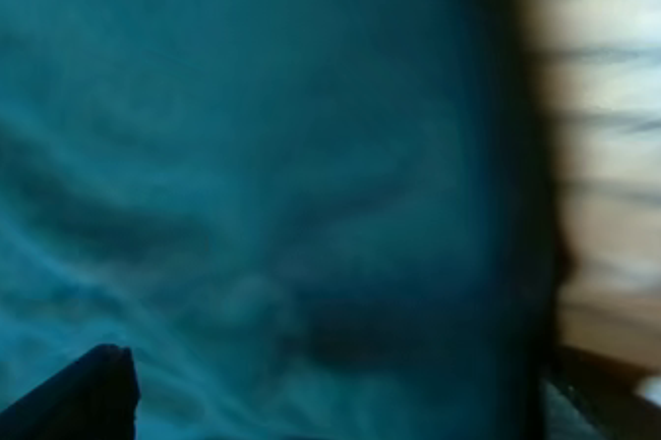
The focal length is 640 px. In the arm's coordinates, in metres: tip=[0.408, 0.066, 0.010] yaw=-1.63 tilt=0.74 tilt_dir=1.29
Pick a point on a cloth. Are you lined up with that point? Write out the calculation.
Cloth: at (183, 40)
Spot straight below the gripper: (382, 340)
Offset right in the picture: about -0.053 m
Offset up in the picture: about 0.045 m
Picture right, in the arm's axes = (cos(yaw), sin(yaw)) = (cos(-1.63), sin(-1.63)) = (-0.059, -0.998)
Picture up, in the arm's axes = (-sin(yaw), cos(yaw)) = (0.998, -0.059)
Move = offset right * picture right + offset up * picture up = -0.053 * (-0.059, -0.998) + 0.045 * (0.998, -0.059) = (0.048, 0.050) m
New position = tip + move = (0.408, 0.066) + (0.048, 0.050) = (0.456, 0.116) m
Distance to move = sqrt(0.048^2 + 0.050^2) = 0.069 m
Lined up (within 0.02 m)? 0.069 >= 0.02, so no
